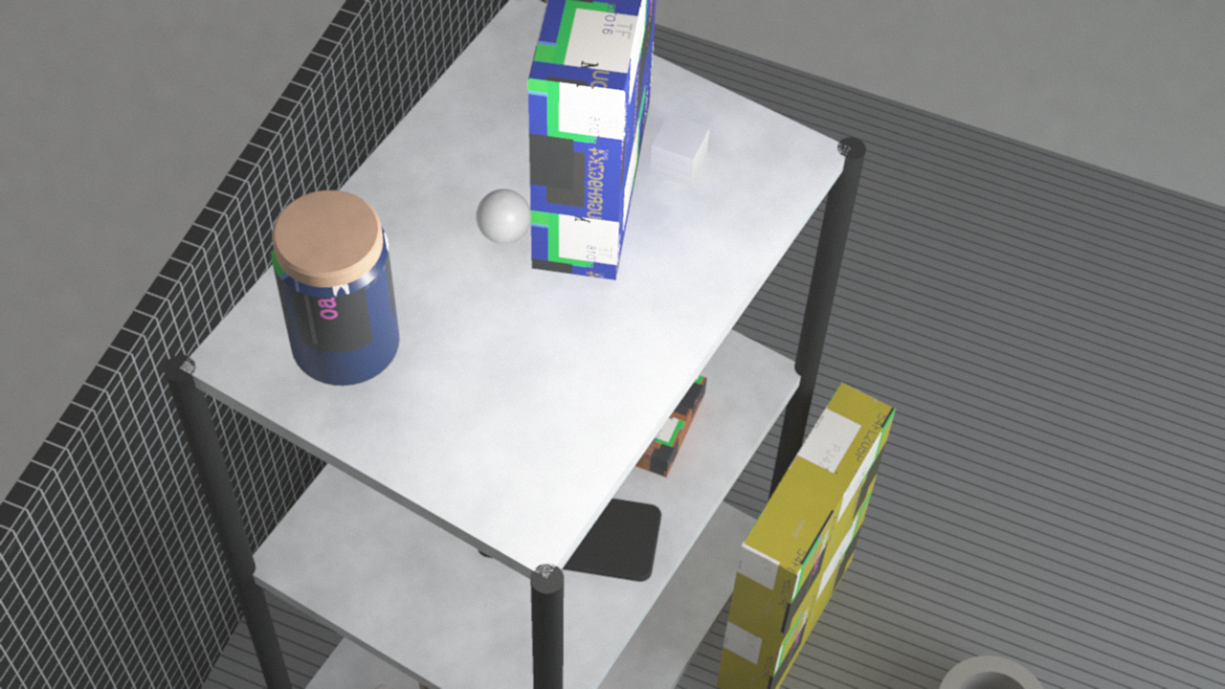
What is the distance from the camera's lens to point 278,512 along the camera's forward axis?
1.864 meters

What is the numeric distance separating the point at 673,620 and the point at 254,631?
0.446 m

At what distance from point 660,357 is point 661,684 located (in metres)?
0.615

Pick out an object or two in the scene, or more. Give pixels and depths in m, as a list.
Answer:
- jar (336,287): 1.183 m

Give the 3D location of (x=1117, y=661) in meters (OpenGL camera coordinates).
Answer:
(0.507, -0.319, -1.864)

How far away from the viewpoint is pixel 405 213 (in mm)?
1363

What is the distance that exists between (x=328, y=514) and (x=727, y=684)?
18.63 inches

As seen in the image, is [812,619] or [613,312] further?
[812,619]

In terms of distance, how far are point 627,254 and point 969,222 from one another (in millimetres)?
918

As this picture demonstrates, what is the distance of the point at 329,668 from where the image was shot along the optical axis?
1.822 metres

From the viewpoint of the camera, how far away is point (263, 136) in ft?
5.076

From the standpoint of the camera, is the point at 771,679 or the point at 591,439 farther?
the point at 771,679

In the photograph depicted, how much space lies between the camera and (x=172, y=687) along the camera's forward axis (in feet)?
5.741

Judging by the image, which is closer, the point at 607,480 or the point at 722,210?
the point at 607,480

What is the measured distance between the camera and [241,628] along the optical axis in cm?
186.1

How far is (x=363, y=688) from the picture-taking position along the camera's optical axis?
5.943 feet

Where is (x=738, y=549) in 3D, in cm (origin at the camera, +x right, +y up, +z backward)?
(12.9, -21.1, -190.5)

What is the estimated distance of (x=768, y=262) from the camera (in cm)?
134.7
